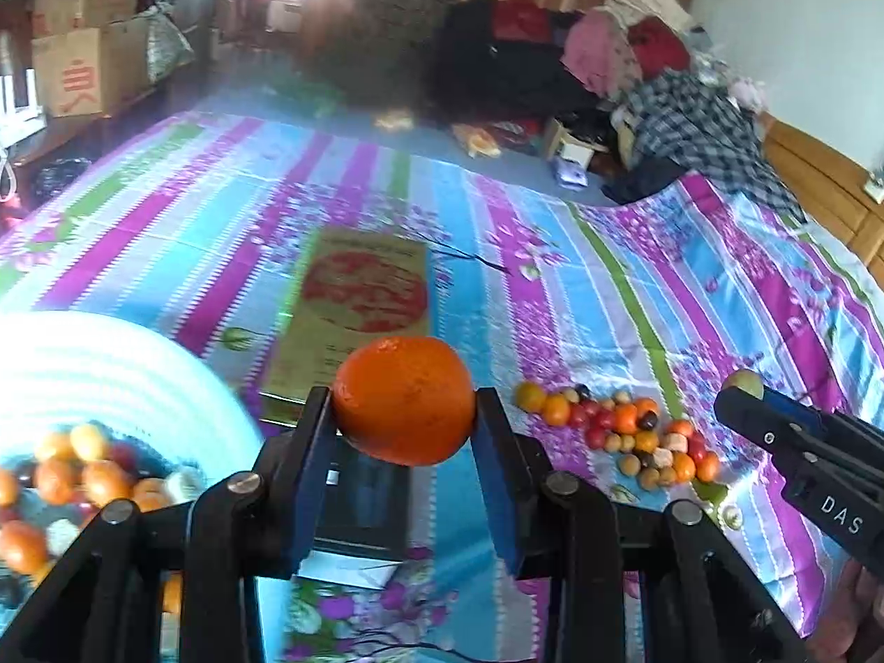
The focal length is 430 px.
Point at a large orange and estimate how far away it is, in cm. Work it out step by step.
Pixel: (405, 402)
Endpoints: (333, 401), (474, 401)
Span in the image = 474 - 333 = 141 px
Actual span ≈ 3.7 cm
Depth = focal length × actual span / span in the image = 430 × 3.7 / 141 = 11.3 cm
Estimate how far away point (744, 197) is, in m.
0.81
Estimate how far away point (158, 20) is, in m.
1.34
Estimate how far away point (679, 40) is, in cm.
127.1
